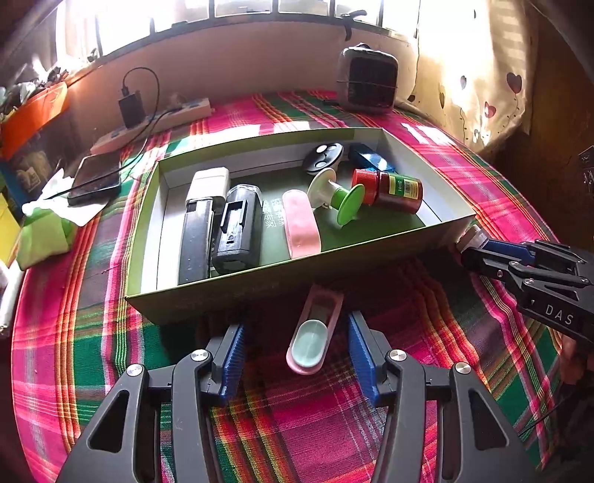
Between the black block at <238, 229> and point <208, 109>, the one that comes first in depth is the black block at <238, 229>.
The camera is separated from the red bottle at <390, 190> by 6.3 inches.
Taking depth into account, the pink bar at <301, 229> and the red bottle at <390, 190> are 3.1 inches apart.
The pink bar at <301, 229> lies at roughly 5.4 inches from the camera.
Of point <205, 370> and the pink case at <315, 336>, the one nearer the lens is point <205, 370>.
Measured from the camera, point <227, 349> is 3.3 inches away.
